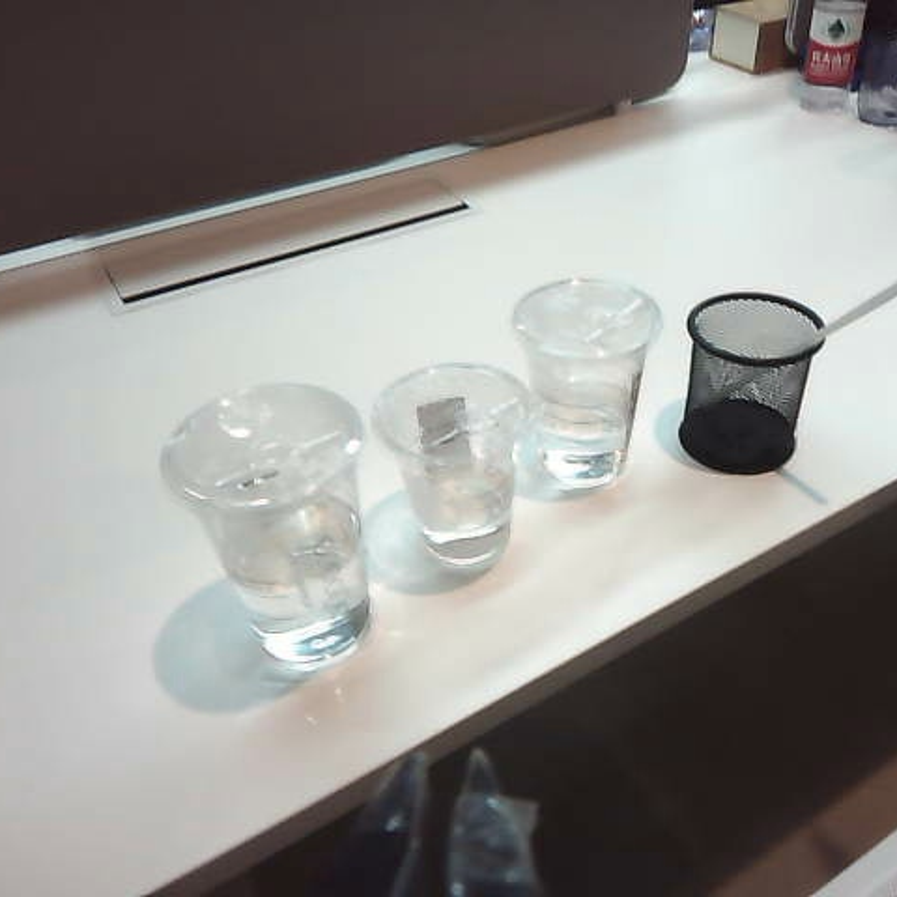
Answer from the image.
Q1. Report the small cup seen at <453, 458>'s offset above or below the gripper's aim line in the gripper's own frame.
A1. Down: 6.0 in.

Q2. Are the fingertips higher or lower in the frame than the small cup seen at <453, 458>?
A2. Lower.

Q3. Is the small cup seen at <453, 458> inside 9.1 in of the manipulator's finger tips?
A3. No.

